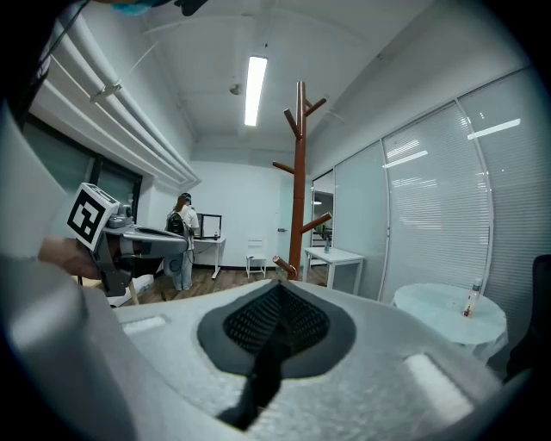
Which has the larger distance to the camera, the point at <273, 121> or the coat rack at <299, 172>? point at <273, 121>
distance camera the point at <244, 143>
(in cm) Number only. 302.5
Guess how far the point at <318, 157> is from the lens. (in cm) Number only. 313.1
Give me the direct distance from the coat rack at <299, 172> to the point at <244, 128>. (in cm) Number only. 310.1
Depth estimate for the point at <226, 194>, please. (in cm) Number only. 292.9
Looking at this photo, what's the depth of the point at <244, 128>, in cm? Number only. 264.2
